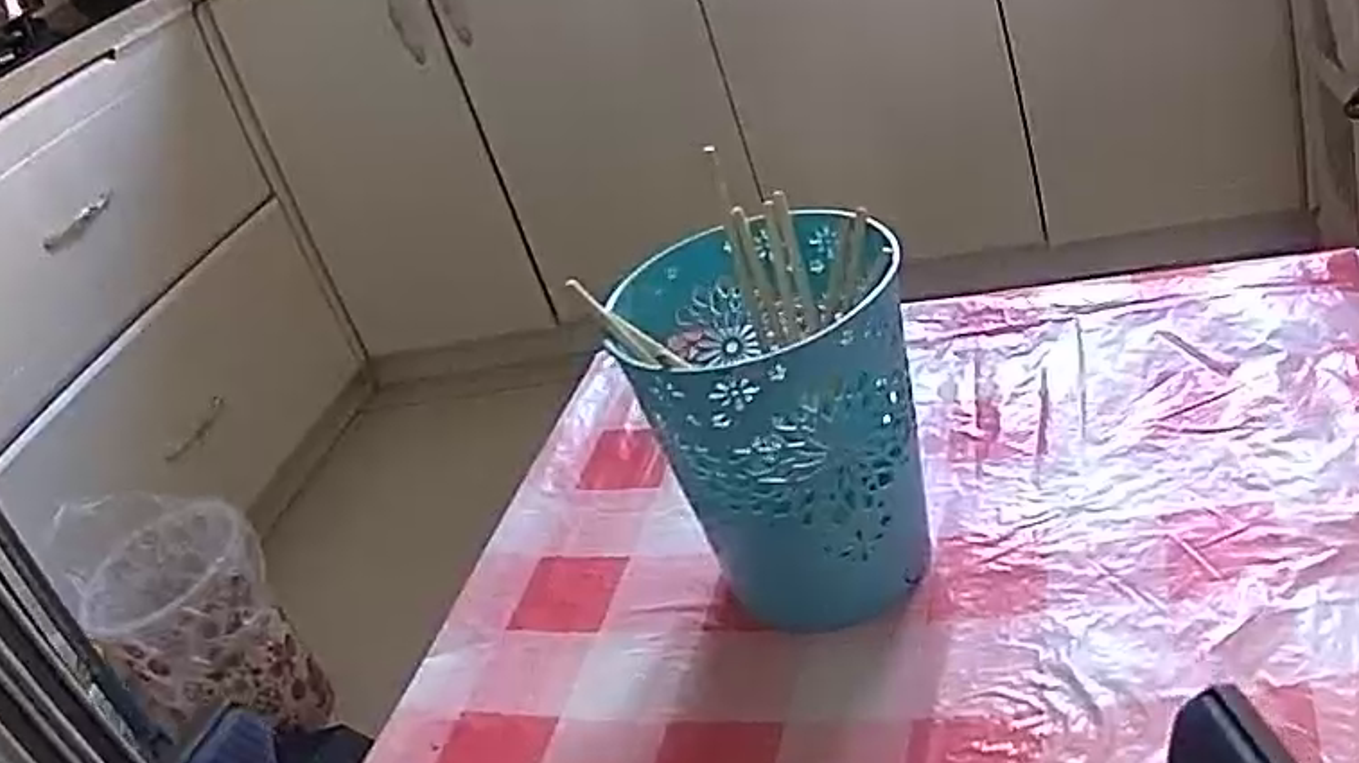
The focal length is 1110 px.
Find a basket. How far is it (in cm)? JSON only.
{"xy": [797, 465], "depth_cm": 44.6}
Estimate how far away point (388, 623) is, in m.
1.340
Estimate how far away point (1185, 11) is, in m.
1.232
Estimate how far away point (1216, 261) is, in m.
1.419
